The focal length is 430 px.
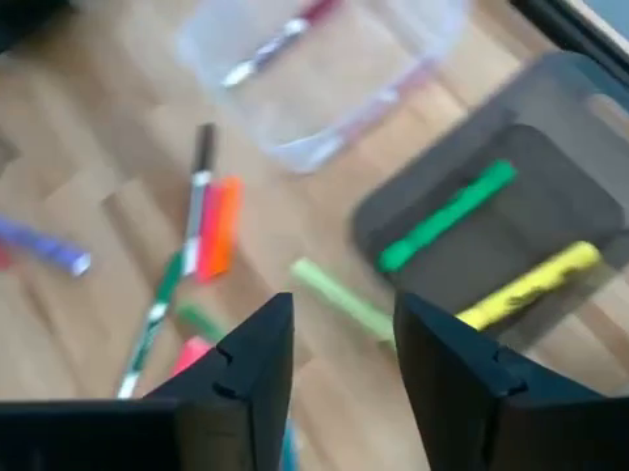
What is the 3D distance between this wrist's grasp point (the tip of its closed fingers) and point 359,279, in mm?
236

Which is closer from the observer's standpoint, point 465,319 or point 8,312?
point 465,319

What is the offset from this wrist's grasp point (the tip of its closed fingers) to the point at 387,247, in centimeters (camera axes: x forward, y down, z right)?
(23.0, -0.9, 4.9)

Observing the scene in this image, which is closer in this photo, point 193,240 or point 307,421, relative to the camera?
point 307,421

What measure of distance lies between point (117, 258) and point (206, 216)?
0.09m

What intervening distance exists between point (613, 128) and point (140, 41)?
1.426 ft

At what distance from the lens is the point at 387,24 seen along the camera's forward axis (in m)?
0.38

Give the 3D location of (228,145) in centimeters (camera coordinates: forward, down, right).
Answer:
(38.4, -8.1, -7.8)

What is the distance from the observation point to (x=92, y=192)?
394mm

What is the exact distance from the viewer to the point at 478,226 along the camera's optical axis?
0.34 meters

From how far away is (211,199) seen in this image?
367mm

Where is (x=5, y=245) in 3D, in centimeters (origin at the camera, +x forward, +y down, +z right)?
(39.5, 0.9, -29.3)

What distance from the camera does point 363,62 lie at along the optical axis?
0.38 meters

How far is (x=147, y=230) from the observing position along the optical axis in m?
0.38

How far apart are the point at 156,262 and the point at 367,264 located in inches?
7.23

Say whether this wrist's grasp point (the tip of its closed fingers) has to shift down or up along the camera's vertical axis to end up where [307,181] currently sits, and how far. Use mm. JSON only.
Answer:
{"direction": "up", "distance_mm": 65}

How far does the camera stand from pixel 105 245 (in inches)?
14.99

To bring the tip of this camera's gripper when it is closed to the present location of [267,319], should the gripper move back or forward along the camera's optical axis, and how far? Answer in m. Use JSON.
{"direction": "back", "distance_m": 0.024}

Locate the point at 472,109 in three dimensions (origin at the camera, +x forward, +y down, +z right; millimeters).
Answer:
(357, -106, 133)

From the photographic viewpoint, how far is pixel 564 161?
1.100 ft

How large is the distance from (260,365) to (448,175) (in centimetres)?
31.4

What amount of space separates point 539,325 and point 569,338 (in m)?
0.02

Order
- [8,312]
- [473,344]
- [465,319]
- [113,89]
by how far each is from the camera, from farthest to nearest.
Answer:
1. [113,89]
2. [8,312]
3. [465,319]
4. [473,344]

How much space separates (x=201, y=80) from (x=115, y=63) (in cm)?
9.6

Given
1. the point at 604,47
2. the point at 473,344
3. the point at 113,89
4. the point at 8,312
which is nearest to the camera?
the point at 473,344

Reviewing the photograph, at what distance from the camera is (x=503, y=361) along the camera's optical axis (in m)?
0.07

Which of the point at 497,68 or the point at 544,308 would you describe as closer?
the point at 544,308
